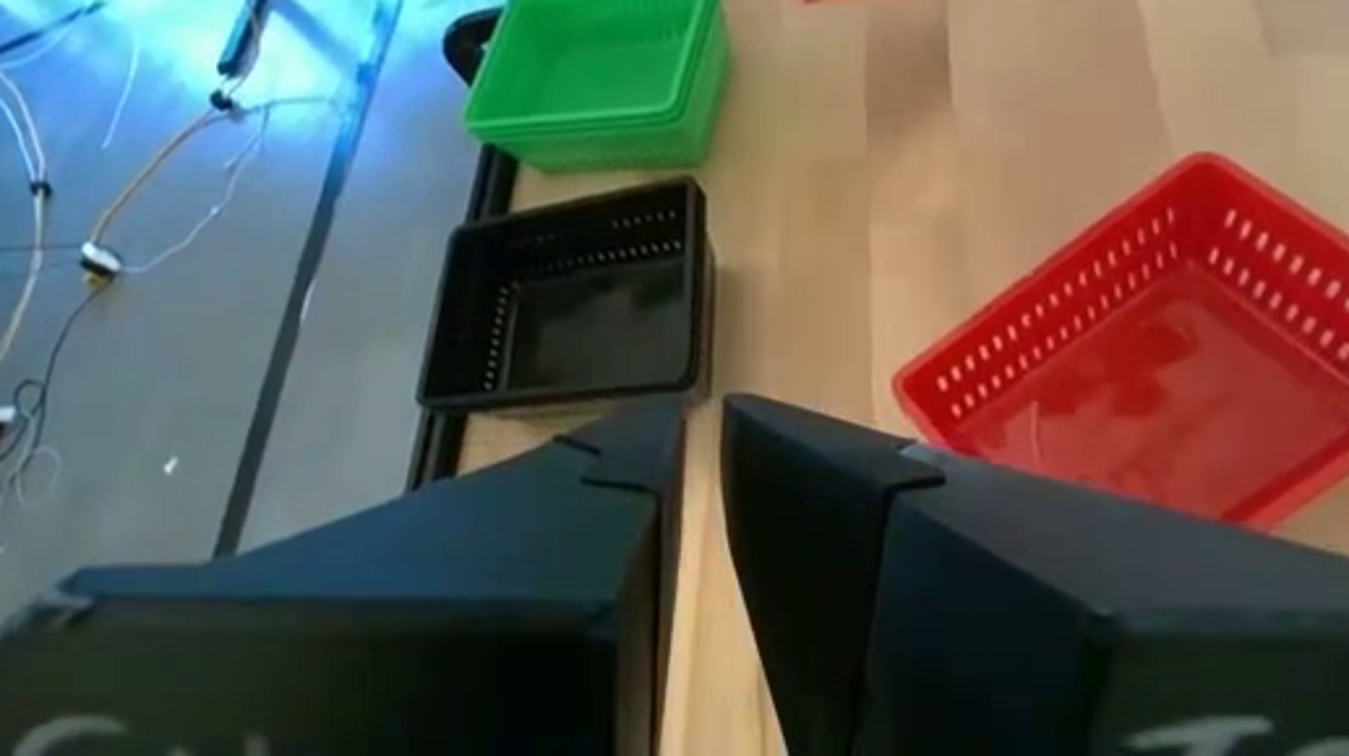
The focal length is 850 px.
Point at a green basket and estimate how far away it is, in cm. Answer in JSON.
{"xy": [601, 79], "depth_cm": 56.8}
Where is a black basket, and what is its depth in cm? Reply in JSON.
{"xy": [577, 277], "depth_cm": 51.0}
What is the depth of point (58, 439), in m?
2.243
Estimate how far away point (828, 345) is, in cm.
43.5
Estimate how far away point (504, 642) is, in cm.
3.5
